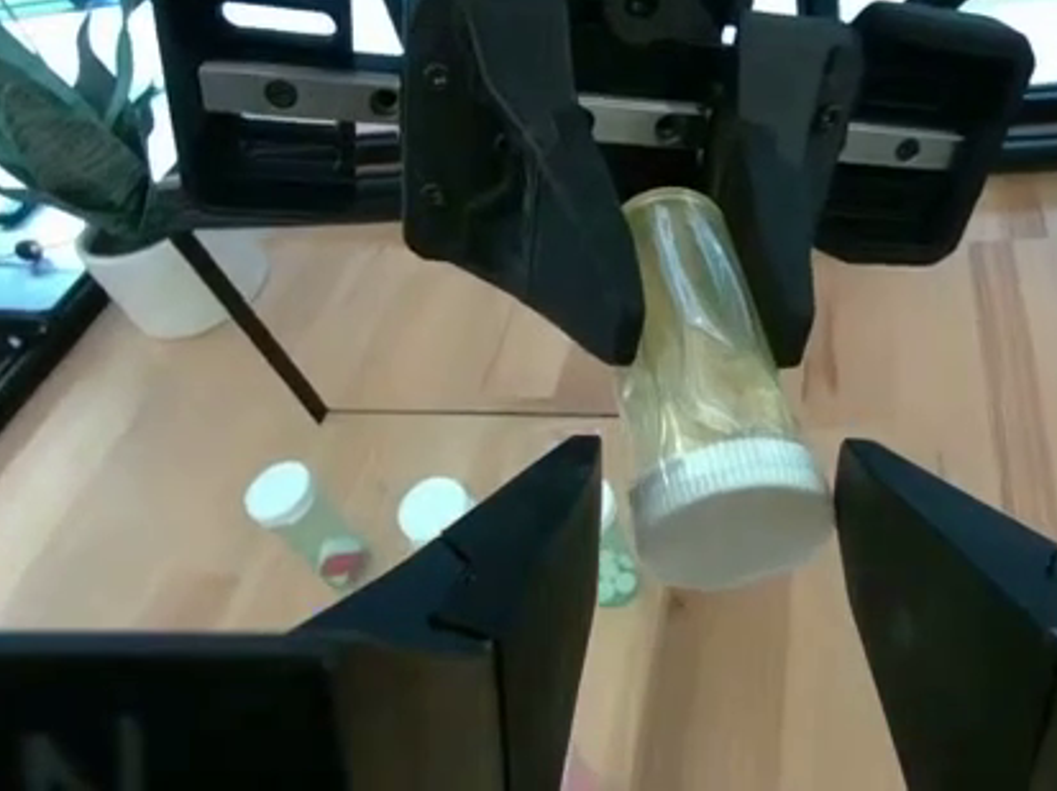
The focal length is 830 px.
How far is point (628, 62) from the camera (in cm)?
18.6
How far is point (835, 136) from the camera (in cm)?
17.4
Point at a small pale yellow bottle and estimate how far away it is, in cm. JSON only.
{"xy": [728, 497], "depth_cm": 9.9}
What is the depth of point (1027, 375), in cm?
42.9
